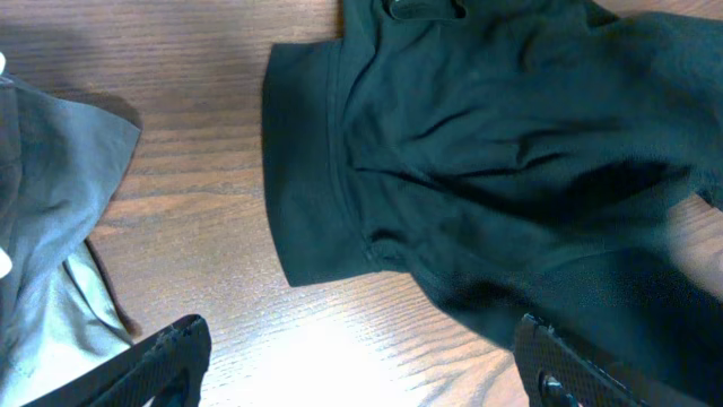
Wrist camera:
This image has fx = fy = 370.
(1) If you want to line up with the grey fabric at (66, 141), is it a left or a right move?
1) right
2) left
Solution: 2
(2) Where along the depth axis is the grey fabric at (66, 141), counting from the camera?
1) 12 cm
2) 7 cm
3) 21 cm
4) 36 cm
Solution: 3
